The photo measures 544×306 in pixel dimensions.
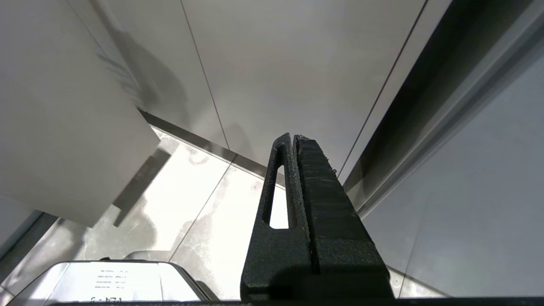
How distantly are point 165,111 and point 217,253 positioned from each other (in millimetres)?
464

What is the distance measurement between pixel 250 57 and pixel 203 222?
58.5cm

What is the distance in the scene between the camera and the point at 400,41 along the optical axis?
0.994 ft

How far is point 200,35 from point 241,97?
0.145 m

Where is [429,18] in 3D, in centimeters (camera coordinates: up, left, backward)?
(13.5, -15.5, -26.7)

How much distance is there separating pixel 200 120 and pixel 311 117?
389 millimetres

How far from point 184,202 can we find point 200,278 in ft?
0.790

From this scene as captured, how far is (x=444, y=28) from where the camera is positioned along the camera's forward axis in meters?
0.288

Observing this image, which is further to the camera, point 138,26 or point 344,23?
point 138,26

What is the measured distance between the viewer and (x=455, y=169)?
30.9 centimetres

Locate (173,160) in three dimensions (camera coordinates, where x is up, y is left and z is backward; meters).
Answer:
(-0.021, 0.349, -0.957)

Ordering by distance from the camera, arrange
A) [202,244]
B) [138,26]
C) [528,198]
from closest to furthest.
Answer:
1. [528,198]
2. [138,26]
3. [202,244]

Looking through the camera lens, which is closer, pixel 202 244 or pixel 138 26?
pixel 138 26

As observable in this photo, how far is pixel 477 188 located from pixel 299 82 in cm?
28.3

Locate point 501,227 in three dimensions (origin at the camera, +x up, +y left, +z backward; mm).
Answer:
(-89, -280, -332)

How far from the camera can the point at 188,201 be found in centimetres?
89.6

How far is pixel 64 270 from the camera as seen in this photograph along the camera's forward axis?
0.569 metres

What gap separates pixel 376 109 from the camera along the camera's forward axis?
40.5 cm

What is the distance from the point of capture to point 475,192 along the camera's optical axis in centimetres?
31.4

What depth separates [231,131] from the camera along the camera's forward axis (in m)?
0.738

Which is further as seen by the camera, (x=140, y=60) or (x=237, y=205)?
(x=237, y=205)

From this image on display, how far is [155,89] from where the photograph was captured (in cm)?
74.6

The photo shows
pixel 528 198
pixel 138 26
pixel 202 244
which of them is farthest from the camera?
pixel 202 244
